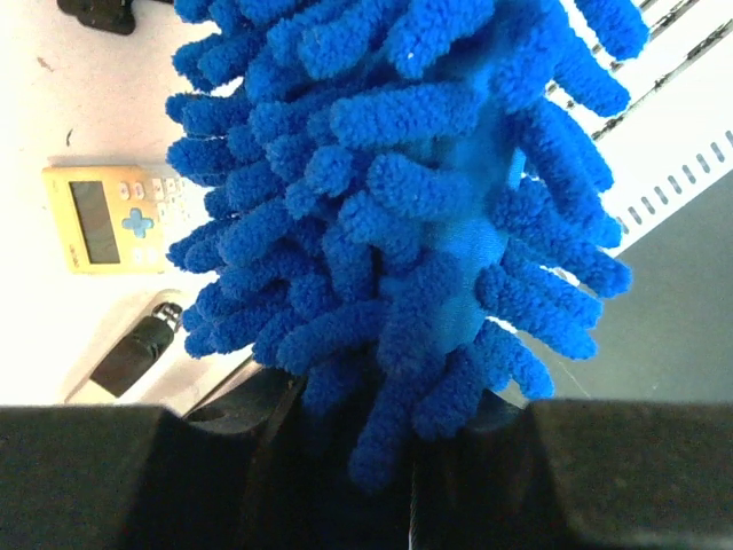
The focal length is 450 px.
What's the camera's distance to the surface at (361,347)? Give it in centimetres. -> 8.9
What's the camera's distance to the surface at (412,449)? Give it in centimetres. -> 8.6
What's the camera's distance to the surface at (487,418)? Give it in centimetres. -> 7.0
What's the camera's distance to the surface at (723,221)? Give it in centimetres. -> 33.0
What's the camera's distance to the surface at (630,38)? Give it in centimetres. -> 7.1
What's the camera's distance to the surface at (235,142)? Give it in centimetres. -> 8.7
